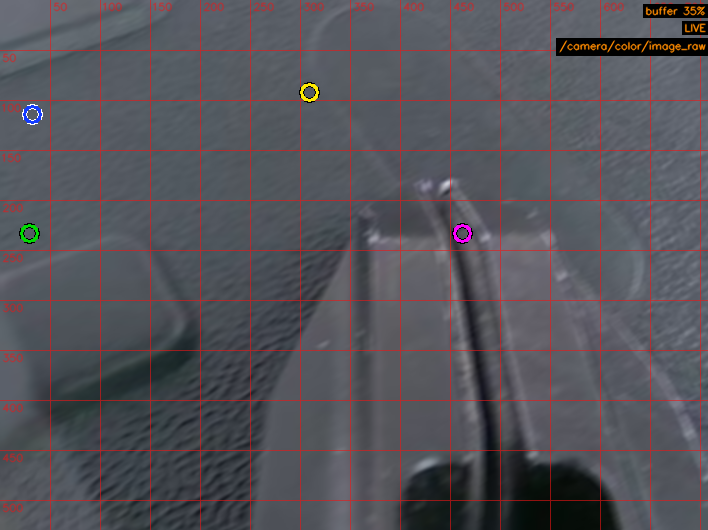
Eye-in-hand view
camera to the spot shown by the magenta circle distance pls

0.083 m

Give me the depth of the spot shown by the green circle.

0.109 m

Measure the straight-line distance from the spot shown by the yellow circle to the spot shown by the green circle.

0.043 m

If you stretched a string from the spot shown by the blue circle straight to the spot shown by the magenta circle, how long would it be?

0.067 m

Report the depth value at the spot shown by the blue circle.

0.119 m

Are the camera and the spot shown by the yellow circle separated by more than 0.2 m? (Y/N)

N

